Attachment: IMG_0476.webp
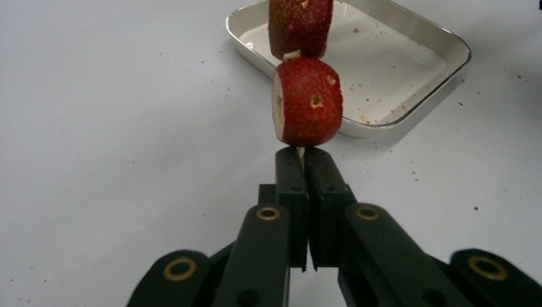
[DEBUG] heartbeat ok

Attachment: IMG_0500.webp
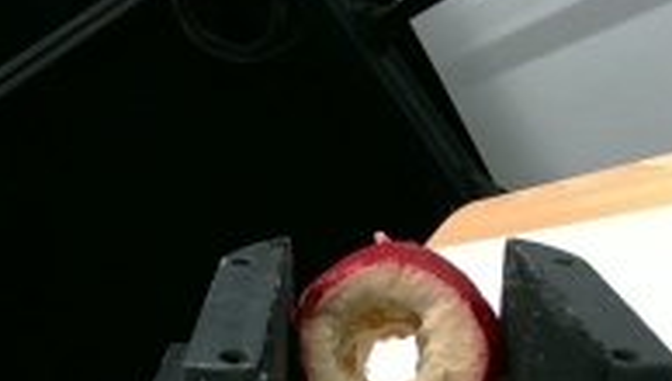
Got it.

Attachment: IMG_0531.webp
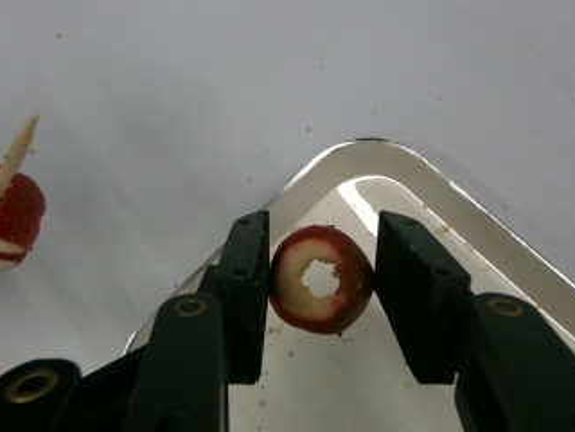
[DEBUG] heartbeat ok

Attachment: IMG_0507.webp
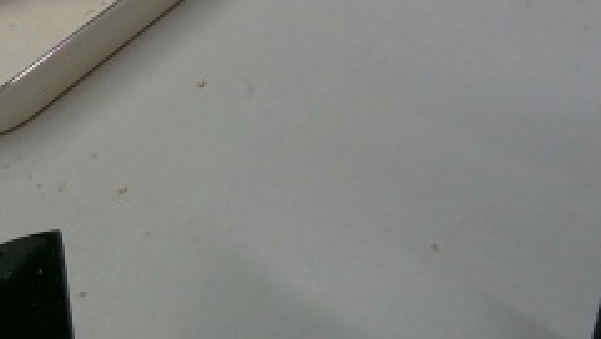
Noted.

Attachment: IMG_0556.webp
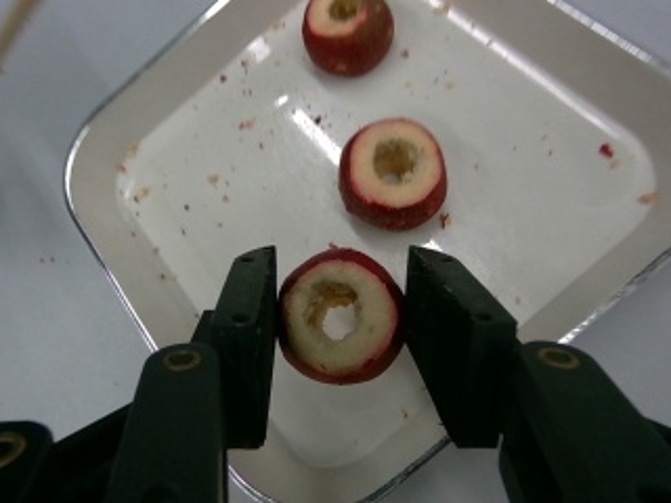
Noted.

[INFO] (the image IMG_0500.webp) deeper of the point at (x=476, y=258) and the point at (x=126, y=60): point at (x=126, y=60)
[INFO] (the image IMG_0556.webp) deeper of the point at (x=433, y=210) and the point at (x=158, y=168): point at (x=158, y=168)
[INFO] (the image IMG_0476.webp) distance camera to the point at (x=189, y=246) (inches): 5
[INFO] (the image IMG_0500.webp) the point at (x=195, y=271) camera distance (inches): 55
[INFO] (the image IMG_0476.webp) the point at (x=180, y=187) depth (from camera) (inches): 6
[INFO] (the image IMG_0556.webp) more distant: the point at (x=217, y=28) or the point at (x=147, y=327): point at (x=217, y=28)
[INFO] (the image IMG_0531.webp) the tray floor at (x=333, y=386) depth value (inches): 6
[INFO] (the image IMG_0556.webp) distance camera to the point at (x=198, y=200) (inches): 6
